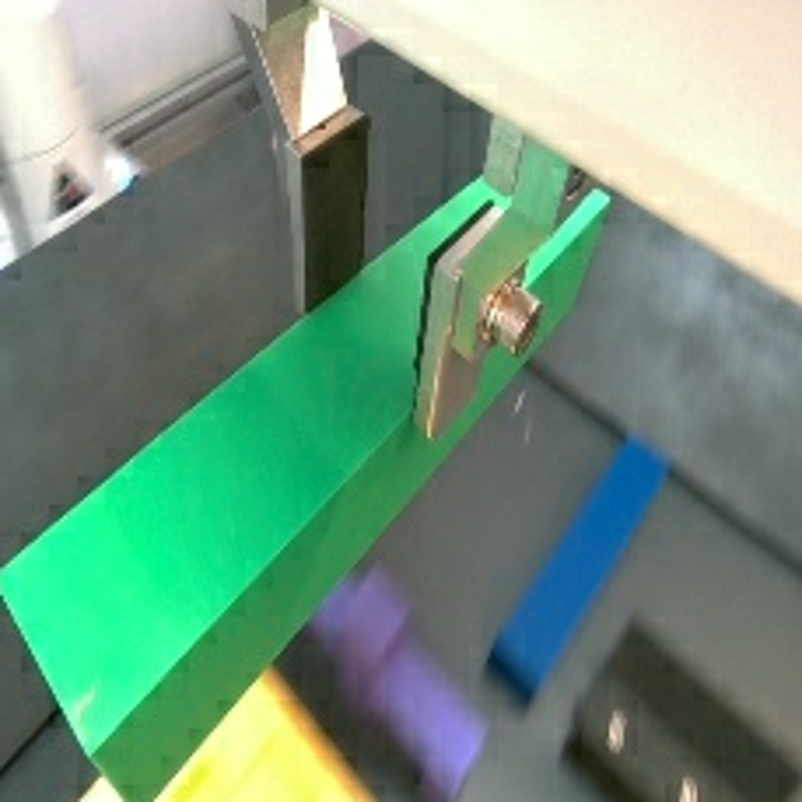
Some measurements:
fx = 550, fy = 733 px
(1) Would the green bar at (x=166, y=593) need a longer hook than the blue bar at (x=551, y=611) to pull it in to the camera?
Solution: no
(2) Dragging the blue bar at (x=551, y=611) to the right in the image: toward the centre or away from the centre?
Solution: away from the centre
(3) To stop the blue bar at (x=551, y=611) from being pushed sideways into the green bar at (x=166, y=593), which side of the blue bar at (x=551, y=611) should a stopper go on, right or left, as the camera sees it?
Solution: left
